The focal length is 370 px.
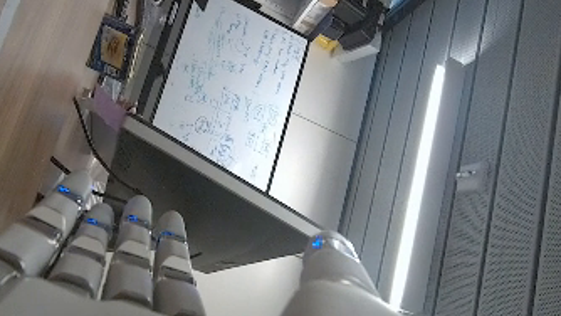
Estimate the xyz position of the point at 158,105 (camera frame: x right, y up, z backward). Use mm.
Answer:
(-651, 259, -1930)

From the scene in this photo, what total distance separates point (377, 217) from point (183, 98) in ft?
4.051

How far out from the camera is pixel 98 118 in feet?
1.946

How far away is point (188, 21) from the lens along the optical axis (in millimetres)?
2048

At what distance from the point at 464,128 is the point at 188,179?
5.619 feet

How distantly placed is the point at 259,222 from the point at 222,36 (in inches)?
66.27

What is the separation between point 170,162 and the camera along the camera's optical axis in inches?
21.31

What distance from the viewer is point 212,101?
2038 mm

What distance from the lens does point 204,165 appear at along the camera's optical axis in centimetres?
55.1

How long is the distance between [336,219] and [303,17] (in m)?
1.124

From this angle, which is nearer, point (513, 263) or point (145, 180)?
point (145, 180)

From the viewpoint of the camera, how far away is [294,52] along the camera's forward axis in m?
2.259

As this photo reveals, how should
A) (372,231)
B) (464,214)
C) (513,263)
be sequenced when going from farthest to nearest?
(372,231), (464,214), (513,263)

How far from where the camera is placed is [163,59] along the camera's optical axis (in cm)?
198.3

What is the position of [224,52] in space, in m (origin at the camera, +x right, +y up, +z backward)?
(-0.325, 0.523, -2.096)

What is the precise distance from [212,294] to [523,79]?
1.843 meters

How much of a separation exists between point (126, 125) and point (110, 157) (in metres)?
0.113

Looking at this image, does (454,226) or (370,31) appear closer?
(454,226)

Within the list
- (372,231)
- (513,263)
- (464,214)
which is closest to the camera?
(513,263)

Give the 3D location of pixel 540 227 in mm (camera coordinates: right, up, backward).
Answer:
(897, -245, -1527)

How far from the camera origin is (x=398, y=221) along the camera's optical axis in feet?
6.836

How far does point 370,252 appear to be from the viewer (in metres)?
2.153

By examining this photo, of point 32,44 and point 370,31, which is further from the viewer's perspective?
point 370,31
